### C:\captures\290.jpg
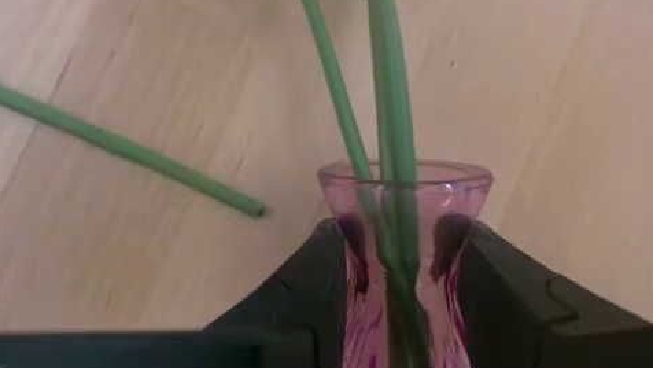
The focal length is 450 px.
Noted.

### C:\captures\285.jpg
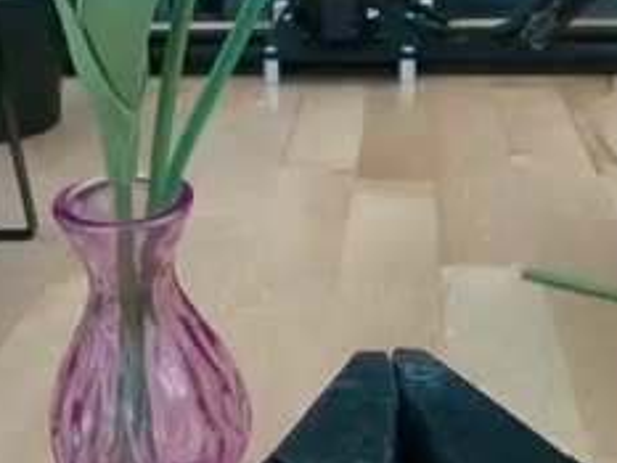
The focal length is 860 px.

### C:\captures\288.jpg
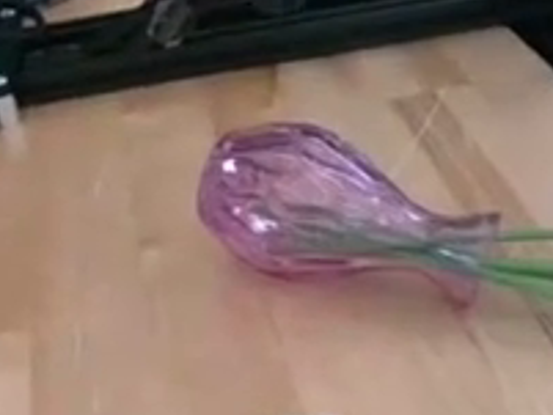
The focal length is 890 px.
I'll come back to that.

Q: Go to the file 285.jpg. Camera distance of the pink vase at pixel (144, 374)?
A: 22.7 centimetres
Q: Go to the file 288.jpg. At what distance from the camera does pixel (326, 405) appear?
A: 30.6 centimetres
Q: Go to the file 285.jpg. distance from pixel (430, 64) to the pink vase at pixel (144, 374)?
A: 51.1 centimetres
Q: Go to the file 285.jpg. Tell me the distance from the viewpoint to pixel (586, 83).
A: 66.4 centimetres
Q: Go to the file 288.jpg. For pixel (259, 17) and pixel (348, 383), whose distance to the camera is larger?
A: Pixel (259, 17)
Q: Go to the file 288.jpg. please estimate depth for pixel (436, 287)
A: 35.7 centimetres
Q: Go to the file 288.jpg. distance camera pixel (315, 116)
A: 48.6 centimetres
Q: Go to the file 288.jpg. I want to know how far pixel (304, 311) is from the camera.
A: 35.1 centimetres
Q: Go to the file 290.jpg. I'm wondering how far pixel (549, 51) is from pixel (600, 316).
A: 11.4 centimetres
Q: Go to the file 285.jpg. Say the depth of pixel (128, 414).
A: 23.1 centimetres
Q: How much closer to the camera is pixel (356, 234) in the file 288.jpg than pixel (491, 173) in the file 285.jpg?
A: 17.2 centimetres
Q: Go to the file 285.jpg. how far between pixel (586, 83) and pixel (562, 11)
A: 5.7 centimetres
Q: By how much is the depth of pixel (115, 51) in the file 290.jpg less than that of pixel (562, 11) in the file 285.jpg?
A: 53.3 centimetres
